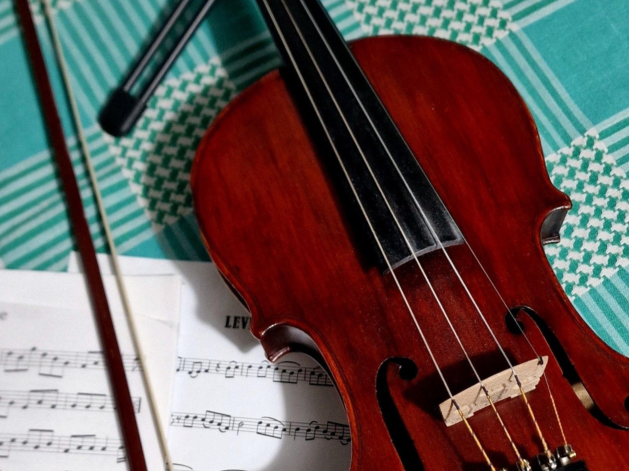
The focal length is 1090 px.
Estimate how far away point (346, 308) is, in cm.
45.5
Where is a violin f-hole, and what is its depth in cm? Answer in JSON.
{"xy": [401, 449], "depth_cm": 43.0}
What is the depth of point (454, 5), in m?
0.568
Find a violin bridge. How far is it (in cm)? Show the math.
Location: (494, 390)
Opposite edges: (442, 415), (546, 364)
Size in the image = √((546 - 442)² + (415 - 364)²) = 116 px
Actual size ≈ 4.5 cm
Distance = focal length · actual size / size in the image = 1090 · 4.5 / 116 = 42.3 cm
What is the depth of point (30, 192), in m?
0.561
